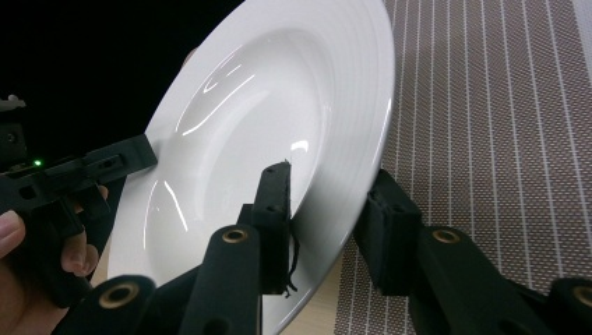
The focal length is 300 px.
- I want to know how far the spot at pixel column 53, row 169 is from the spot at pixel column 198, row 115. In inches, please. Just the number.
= 3.8
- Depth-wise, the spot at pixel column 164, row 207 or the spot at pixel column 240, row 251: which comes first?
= spot at pixel column 240, row 251
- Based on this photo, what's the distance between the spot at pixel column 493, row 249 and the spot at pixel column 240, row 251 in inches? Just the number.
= 6.6
